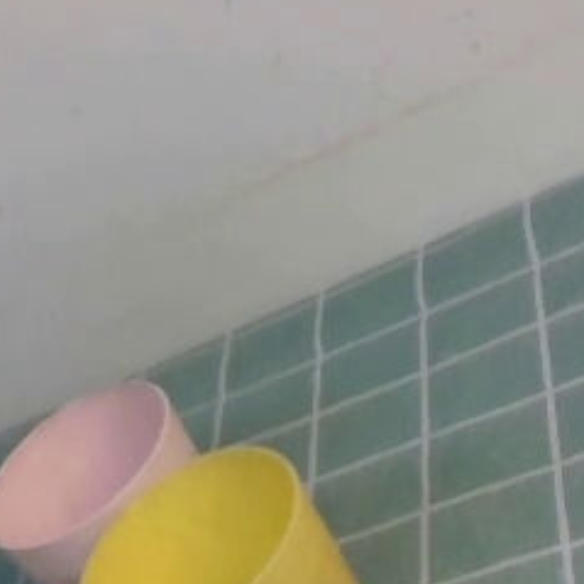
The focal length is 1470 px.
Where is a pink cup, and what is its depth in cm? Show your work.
Pixel: (111, 441)
Endpoints: (15, 560), (157, 389)
Apparent span = sqrt((157 - 15)**2 + (560 - 389)**2) = 222 px
Physical span ~ 8.4 cm
Distance = focal length * physical span / apparent span = 1470 * 8.4 / 222 = 55.6 cm
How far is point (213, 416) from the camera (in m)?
0.67
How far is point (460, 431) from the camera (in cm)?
56.8
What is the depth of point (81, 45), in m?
0.63
